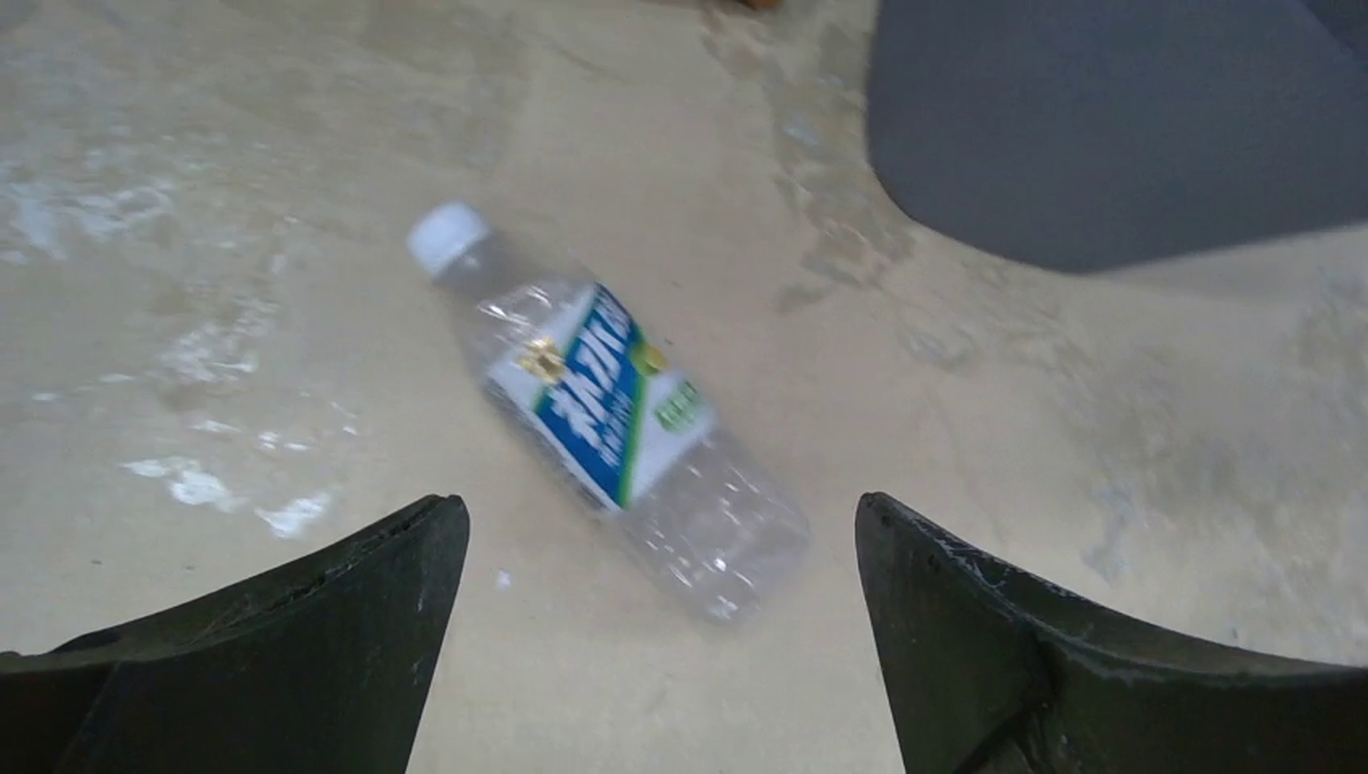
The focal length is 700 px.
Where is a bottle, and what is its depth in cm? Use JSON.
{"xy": [571, 371], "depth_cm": 25.3}
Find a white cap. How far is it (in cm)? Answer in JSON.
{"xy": [449, 233], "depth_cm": 26.2}
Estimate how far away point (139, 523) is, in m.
0.26
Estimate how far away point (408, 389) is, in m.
0.30
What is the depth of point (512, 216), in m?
0.31
